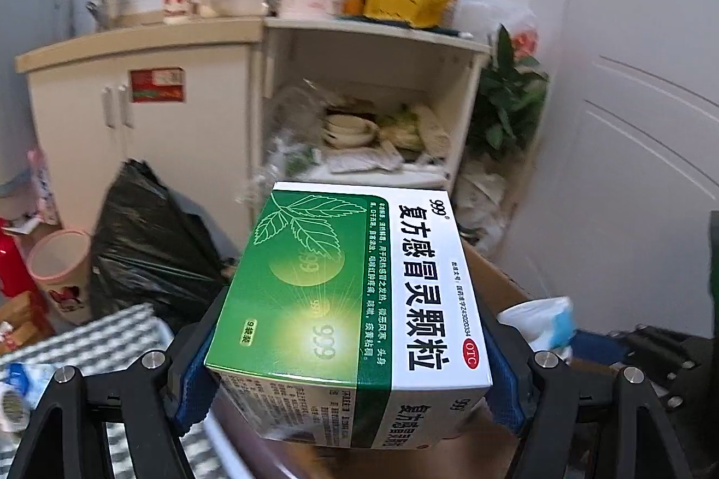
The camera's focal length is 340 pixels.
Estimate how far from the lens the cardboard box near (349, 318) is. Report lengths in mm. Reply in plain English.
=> Estimated at 88 mm.
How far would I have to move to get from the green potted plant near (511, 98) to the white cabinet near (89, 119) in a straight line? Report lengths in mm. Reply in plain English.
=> About 1094 mm.
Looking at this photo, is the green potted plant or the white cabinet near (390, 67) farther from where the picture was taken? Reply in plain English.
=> The white cabinet is more distant.
